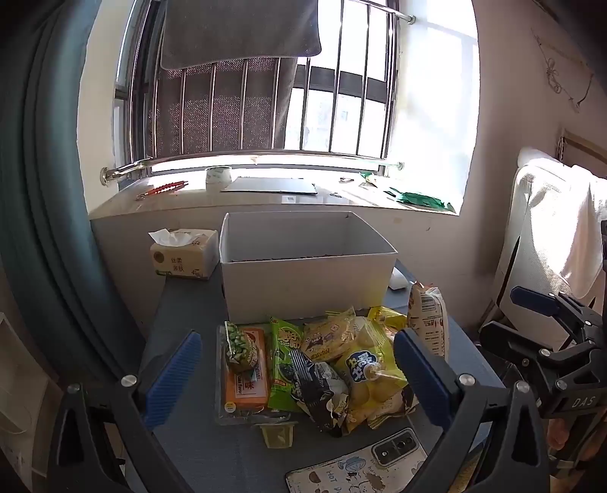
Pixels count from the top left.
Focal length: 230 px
Looking at the white box at 307,277 and the point at 435,189, the camera sits closer to the white box at 307,277.
Comparing the point at 369,65 and the point at 328,229, the smaller distance from the camera belongs to the point at 328,229.
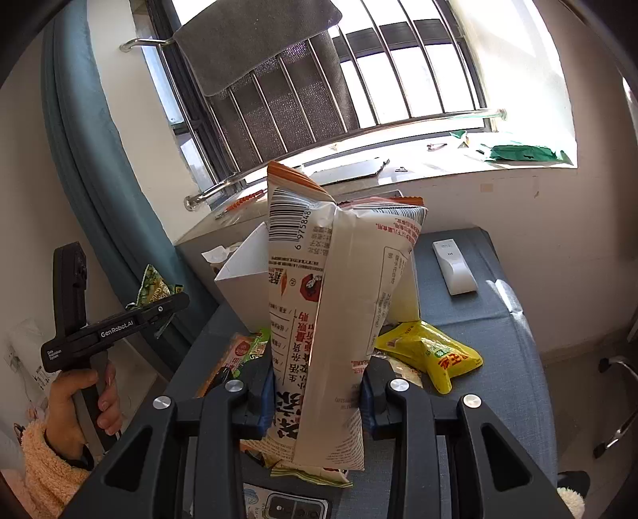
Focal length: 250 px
Looking at the white remote at 455,268 and the yellow bag at 431,351, the camera sits closer to the yellow bag.
Comparing the point at 153,229 and the point at 365,449, the smaller distance from the camera belongs to the point at 365,449.
